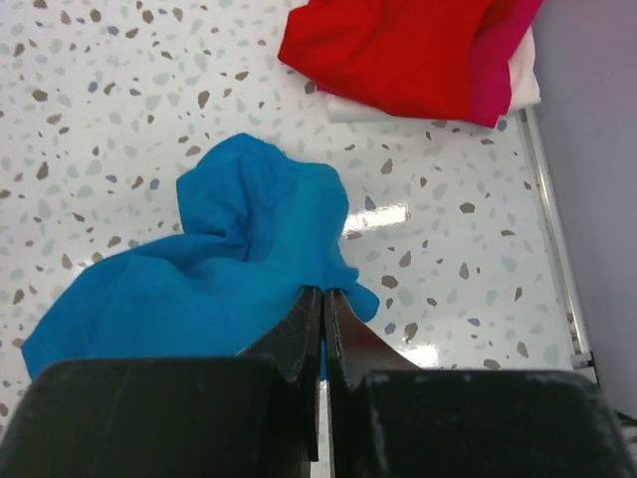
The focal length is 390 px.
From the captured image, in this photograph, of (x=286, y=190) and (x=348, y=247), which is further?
(x=348, y=247)

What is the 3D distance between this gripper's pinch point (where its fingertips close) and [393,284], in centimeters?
35.1

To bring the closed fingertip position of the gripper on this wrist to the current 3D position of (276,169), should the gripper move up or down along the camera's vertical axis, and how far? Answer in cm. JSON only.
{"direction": "up", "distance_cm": 10.7}

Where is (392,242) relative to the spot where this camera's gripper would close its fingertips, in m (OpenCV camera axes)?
(0.084, -0.021, 0.344)

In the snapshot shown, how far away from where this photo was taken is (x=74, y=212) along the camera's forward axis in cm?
49.9

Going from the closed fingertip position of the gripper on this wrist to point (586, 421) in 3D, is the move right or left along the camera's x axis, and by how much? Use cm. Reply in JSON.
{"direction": "right", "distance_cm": 2.2}

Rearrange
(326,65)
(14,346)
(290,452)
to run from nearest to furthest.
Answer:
(290,452)
(326,65)
(14,346)

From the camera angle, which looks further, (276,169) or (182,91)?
(182,91)

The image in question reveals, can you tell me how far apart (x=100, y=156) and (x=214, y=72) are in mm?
185

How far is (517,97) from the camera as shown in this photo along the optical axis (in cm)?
47.5

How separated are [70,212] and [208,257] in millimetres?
213

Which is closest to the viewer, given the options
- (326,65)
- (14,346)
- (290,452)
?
(290,452)

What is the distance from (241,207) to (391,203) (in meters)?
0.19

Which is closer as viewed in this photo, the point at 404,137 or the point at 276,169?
the point at 276,169

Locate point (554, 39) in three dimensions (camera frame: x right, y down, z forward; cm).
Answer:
(28.4, -25.6, 48.1)

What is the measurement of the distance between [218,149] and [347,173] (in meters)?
0.16

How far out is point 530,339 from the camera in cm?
48.2

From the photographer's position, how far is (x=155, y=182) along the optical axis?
0.50 meters

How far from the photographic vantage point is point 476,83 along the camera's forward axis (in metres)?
0.45

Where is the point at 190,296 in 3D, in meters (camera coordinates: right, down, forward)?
(-0.130, 0.049, 0.374)

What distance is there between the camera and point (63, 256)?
495mm

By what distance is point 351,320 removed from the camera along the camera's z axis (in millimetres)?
103

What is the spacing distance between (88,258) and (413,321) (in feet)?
1.37

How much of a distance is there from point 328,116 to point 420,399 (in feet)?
1.62

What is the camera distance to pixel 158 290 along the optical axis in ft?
1.25

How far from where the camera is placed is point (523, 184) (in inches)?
19.60

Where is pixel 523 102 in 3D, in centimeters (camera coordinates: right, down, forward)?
(24.2, -17.6, 47.7)
